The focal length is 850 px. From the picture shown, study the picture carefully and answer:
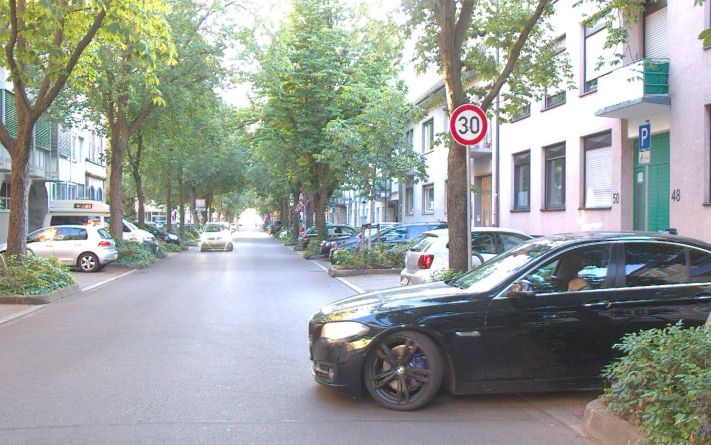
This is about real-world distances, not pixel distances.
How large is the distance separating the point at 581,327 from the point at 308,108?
1245 inches

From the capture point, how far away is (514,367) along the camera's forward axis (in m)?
7.23

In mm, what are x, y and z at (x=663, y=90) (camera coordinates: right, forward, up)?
(6787, 18552, 2762)

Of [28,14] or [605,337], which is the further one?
[28,14]

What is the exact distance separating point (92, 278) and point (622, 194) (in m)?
15.4

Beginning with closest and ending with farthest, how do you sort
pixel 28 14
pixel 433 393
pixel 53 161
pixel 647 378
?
pixel 647 378, pixel 433 393, pixel 28 14, pixel 53 161

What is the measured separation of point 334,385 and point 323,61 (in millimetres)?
28985

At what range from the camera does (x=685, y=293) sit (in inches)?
285

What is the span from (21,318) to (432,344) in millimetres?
10099

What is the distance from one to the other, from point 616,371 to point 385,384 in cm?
198

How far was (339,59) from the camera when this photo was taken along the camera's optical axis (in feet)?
119

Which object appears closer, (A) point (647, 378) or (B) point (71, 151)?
(A) point (647, 378)

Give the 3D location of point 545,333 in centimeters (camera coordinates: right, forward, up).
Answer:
(162, 720, -90)

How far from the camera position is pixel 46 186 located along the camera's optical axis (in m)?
44.6

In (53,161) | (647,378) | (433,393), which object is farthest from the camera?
(53,161)

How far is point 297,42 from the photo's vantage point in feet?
122

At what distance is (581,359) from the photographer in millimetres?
7166

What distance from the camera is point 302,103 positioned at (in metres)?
39.8

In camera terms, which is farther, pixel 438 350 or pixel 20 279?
pixel 20 279

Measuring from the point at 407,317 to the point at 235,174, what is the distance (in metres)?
71.5

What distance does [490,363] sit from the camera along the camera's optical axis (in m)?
7.19

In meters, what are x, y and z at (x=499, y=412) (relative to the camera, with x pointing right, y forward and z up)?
(1.22, 7.11, -1.52)

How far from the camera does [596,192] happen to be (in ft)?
75.5
